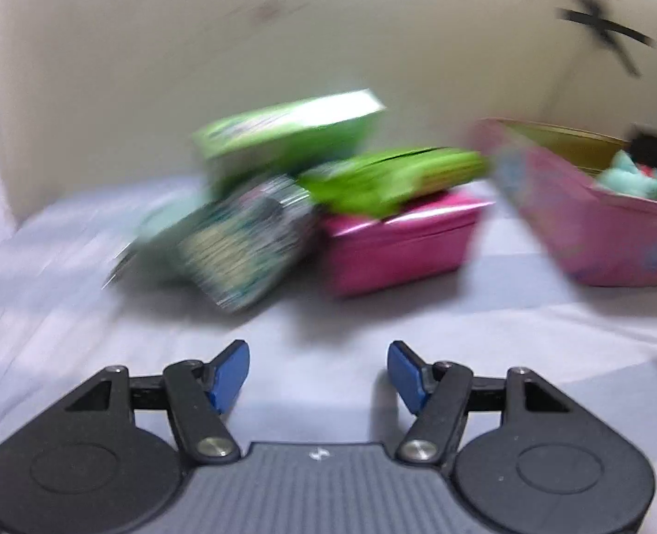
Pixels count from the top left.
How do the cream wall seen at (139, 61) and the small pink box seen at (399, 242) compare, which is closer to the camera? -> small pink box
Estimate how far from the lens the pink tin seen at (604, 242) is. Measure in mm. -> 181
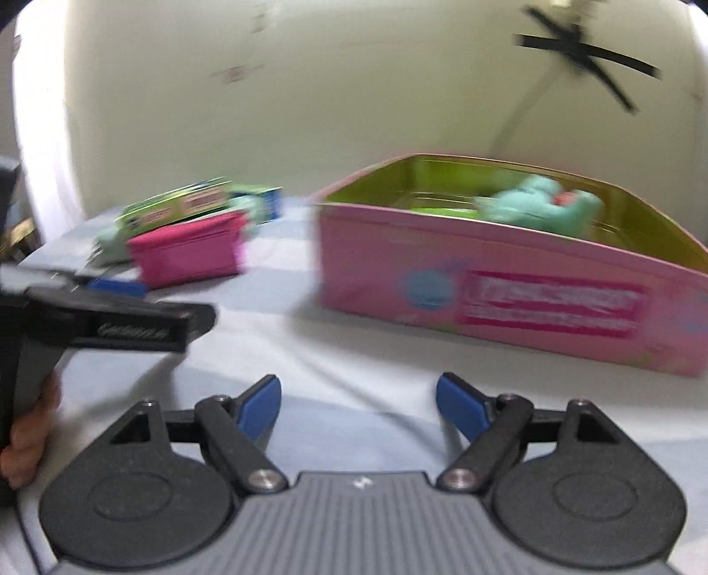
How do the blue-ended carton seen at (266, 204) and the surface at (135, 135) compare, which is closer to the camera? -> blue-ended carton seen at (266, 204)
Estimate how far from the lens the surface at (433, 228) is. Measure in mm. -> 158
